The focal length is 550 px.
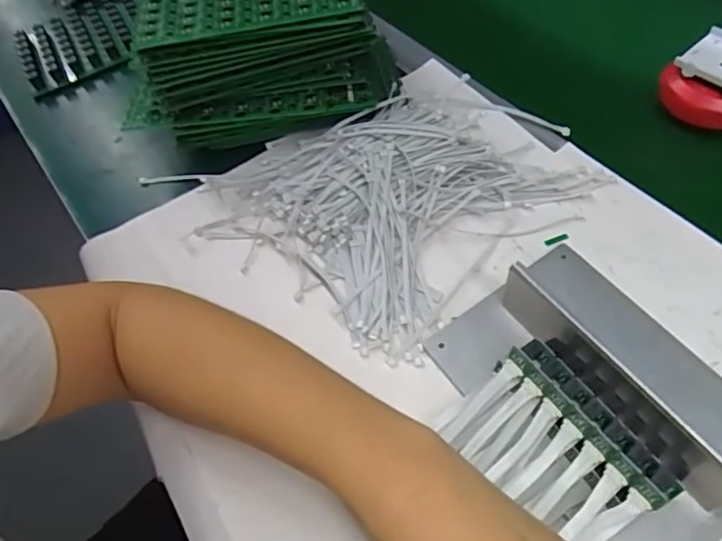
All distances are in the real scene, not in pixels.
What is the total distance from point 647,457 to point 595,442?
0.092 feet

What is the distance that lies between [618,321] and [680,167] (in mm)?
241

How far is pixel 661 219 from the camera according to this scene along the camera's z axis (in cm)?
42.4

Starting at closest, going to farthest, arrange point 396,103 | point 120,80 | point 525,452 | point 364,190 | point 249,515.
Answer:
point 525,452 < point 249,515 < point 364,190 < point 396,103 < point 120,80

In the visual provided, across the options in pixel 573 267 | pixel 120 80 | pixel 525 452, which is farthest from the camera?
pixel 120 80

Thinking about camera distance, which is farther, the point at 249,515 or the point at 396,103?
the point at 396,103

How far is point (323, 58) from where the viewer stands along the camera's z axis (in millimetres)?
464

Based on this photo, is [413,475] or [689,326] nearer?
[413,475]

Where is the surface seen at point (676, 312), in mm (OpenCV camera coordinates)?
(232, 31, 392)

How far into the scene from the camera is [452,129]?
466 mm

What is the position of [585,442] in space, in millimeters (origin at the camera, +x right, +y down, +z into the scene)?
(128, 98, 309)

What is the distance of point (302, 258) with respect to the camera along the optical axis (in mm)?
447

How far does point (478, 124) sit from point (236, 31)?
22.2 cm

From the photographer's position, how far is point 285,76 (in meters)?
0.47

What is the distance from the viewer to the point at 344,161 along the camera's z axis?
45.6cm

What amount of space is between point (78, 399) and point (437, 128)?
1.095ft

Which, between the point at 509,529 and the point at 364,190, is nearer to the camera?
the point at 509,529

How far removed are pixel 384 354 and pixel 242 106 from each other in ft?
0.82

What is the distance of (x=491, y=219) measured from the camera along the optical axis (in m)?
0.44

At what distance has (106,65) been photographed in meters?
0.62

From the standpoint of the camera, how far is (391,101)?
49.2 centimetres

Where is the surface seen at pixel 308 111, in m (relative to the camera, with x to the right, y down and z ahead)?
(-0.044, -0.138, 0.477)

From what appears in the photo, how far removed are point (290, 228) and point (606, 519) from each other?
0.30 metres
